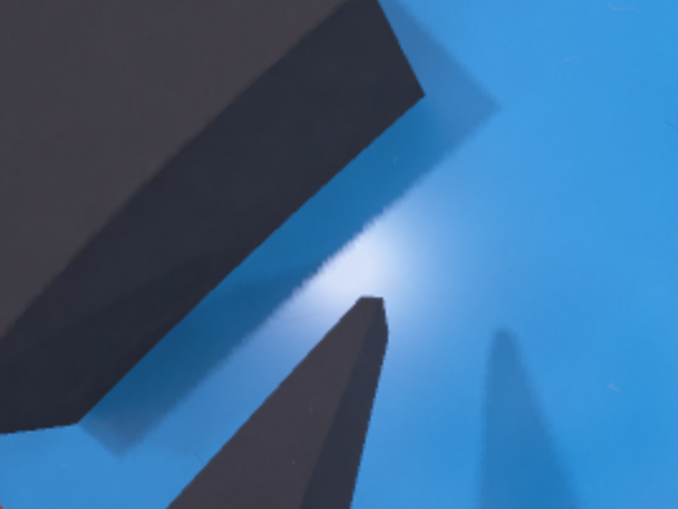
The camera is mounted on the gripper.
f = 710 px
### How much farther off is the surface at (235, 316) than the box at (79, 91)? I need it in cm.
7.5 cm

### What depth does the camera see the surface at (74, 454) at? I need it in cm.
27.0 cm

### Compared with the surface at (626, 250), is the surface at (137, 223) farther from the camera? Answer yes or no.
no

